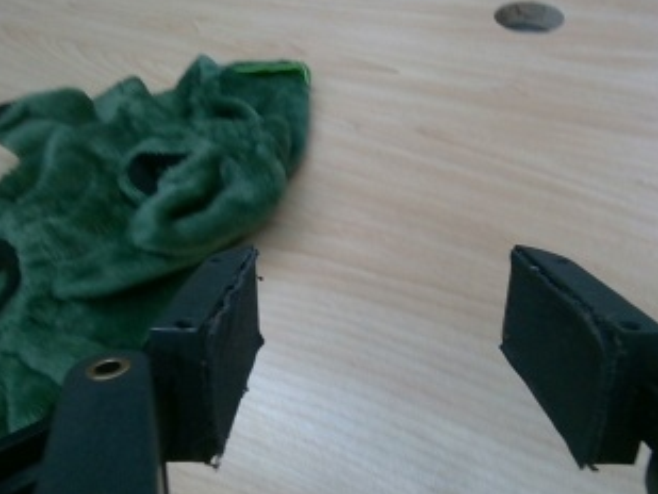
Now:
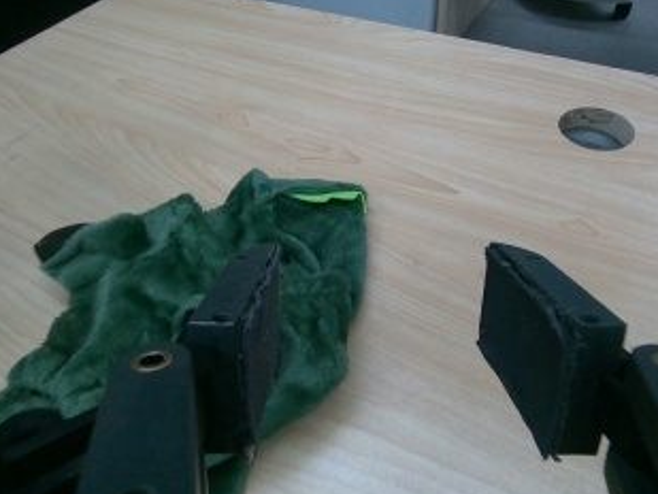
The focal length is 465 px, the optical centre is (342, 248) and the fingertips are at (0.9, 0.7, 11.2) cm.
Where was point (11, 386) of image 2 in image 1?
out of view
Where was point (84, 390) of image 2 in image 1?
[30, 221]
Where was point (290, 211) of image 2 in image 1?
[235, 82]
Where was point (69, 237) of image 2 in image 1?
[14, 103]
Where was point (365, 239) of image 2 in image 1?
[308, 105]
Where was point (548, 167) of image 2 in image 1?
[482, 48]
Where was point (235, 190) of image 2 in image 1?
[183, 78]
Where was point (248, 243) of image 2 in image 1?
[197, 120]
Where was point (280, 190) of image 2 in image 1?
[225, 67]
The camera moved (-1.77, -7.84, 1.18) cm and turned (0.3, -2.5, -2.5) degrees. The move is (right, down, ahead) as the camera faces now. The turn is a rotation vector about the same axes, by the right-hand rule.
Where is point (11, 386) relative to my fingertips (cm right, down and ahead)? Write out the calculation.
In image 1: out of view, so can't triangulate
Depth by eye ~ 21.1 cm
Right of the camera ~ -15.2 cm
Down from the camera ~ 6.3 cm
Offset = (right, down, depth) - fingertips = (-15.2, 6.3, 21.1) - (0.9, 0.7, 11.2) = (-16.1, 5.6, 9.9) cm
Between the fingers? no
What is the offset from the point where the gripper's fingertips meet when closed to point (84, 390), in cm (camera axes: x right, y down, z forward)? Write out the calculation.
In image 1: (30, 221)
Lens distortion: small
With the camera's turn undone = (30, 221) rotated by (-0.3, 2.5, 2.5) degrees = (60, 211)
Parallax in y = 211 - 390 = -179 px
Pixels from centre = 211 - 248 = -37 px
Depth = (focal length * move down - pixels from centre * move ahead) / parallax = (465 * (-7.84) - (-37) * 1.18) / (-179) = (-3645.6 - (-43.66)) / (-179) = -3601.94 / (-179) = 20.1 cm
Right of the camera = (x - centre x) * depth / focal length = (84 - 342) * 20.1 / 465 = -11.2 cm
Down from the camera = (y - centre y) * depth / focal length = (390 - 248) * 20.1 / 465 = 6.1 cm
Offset = (right, down, depth) - fingertips = (-11.2, 6.1, 20.1) - (0.9, 0.7, 11.2) = (-12.1, 5.4, 8.9) cm
Between the fingers? no
